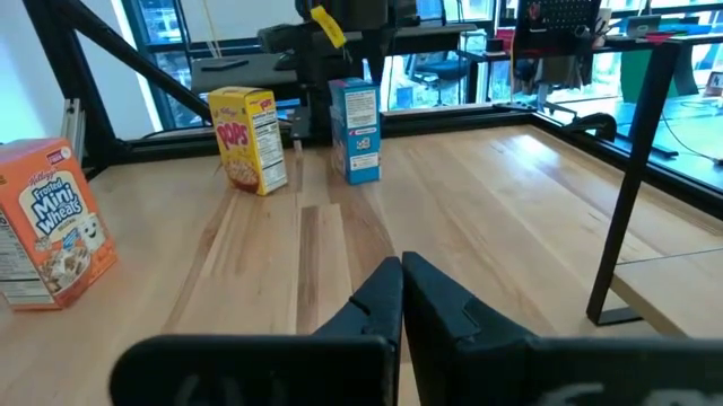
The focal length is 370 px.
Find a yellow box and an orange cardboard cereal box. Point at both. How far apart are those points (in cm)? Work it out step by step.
Yellow box: at (242, 106), depth ≈ 41.0 cm
Orange cardboard cereal box: at (57, 243), depth ≈ 28.7 cm
Offset in the image plane ≈ 17.5 cm
Depth offset = 41.0 − 28.7 = 12.3 cm
Straight-line distance = √(offset in the image plane² + depth offset²) = √(17.5² + 12.3²) = 21.4 cm
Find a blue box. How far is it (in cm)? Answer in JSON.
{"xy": [355, 94], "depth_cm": 42.3}
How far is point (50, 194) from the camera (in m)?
0.281
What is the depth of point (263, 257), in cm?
34.3
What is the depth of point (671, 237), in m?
0.337
